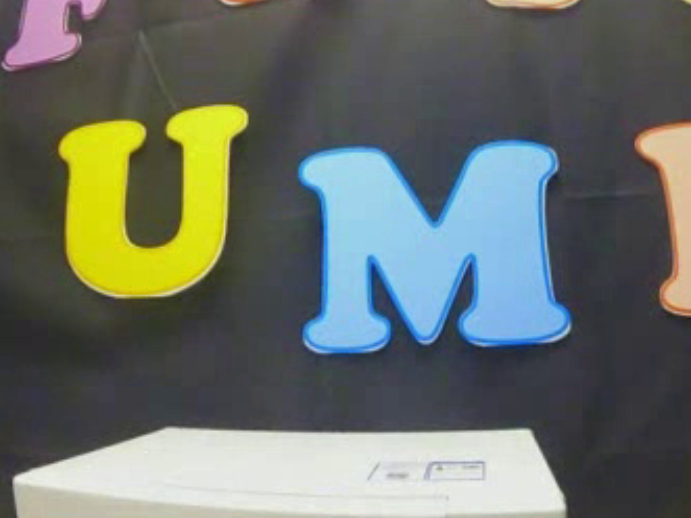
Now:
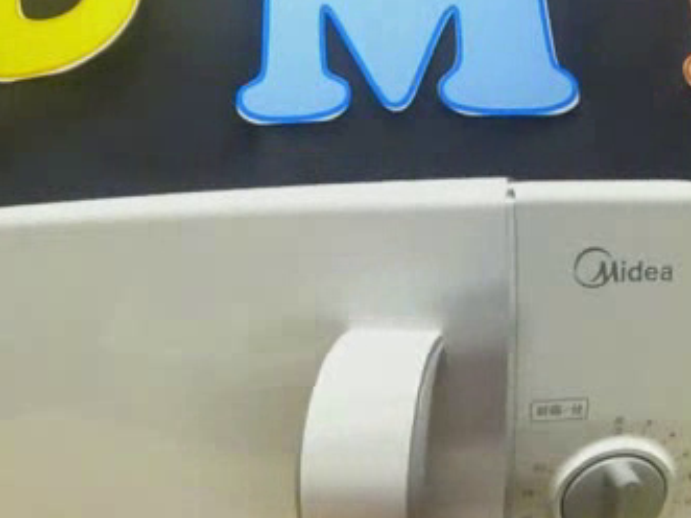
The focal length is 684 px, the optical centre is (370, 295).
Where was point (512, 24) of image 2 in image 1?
[519, 267]
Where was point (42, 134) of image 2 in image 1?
[148, 340]
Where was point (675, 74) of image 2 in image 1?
[652, 298]
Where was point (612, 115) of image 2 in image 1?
[598, 340]
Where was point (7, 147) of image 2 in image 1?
[119, 347]
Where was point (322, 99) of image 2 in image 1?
[369, 334]
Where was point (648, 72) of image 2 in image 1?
[630, 298]
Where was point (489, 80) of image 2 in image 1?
[499, 316]
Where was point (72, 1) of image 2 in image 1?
[168, 233]
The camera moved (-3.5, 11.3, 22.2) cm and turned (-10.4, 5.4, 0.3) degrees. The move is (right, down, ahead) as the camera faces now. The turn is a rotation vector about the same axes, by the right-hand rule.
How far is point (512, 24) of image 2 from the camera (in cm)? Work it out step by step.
In image 1: (519, 267)
Lens distortion: too large to triangulate
Depth by eye ≈ 64.1 cm
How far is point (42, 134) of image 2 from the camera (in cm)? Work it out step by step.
In image 1: (148, 340)
Lens distortion: too large to triangulate
Depth by eye ≈ 67.0 cm
